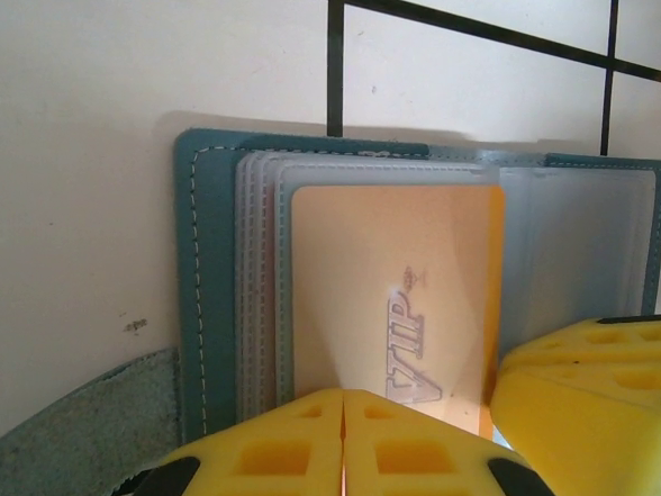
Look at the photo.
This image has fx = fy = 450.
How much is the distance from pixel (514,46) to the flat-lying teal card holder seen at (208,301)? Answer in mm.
Taking depth into account, pixel (514,46) and the flat-lying teal card holder seen at (208,301) are 105 mm apart.
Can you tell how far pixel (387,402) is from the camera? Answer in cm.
From where the picture was taken, pixel (387,402) is about 8.3 cm away.
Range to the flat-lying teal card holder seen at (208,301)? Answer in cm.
Looking through the camera, the flat-lying teal card holder seen at (208,301) is about 8.5 cm away.
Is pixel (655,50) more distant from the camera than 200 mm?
No
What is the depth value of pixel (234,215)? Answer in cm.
The z-distance from the camera to pixel (234,215) is 8.5 cm.
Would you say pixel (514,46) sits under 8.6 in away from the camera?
Yes
